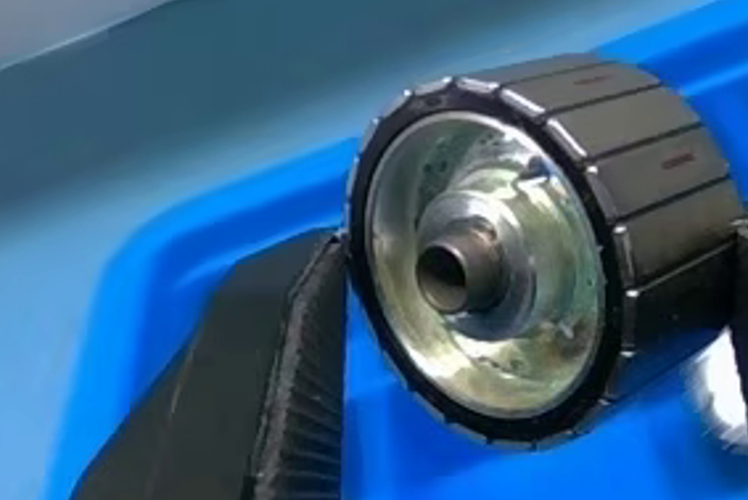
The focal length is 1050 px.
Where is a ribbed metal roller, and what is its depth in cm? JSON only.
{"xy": [545, 207], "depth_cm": 9.4}
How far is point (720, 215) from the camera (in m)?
0.097
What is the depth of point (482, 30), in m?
0.415
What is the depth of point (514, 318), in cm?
9.7
